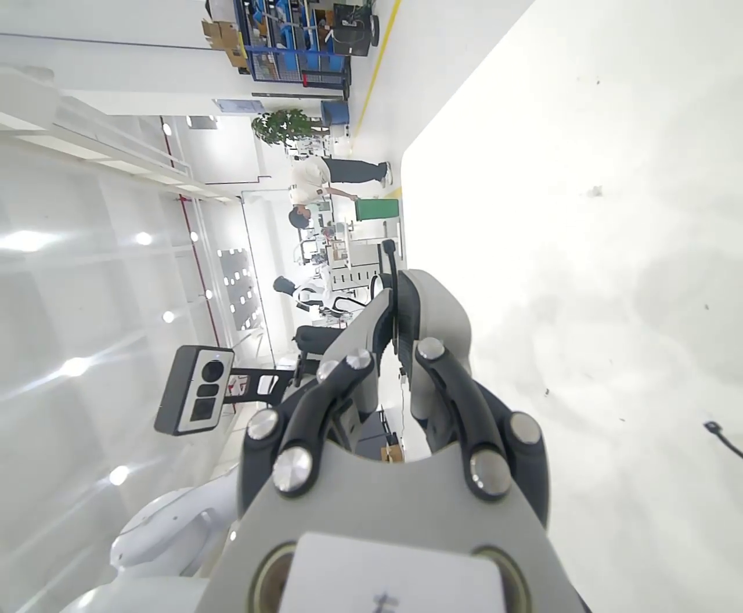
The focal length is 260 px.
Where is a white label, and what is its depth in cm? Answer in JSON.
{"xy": [336, 573], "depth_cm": 4.3}
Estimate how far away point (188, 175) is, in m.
5.708
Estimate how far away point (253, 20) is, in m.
3.578
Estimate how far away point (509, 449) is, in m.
0.066
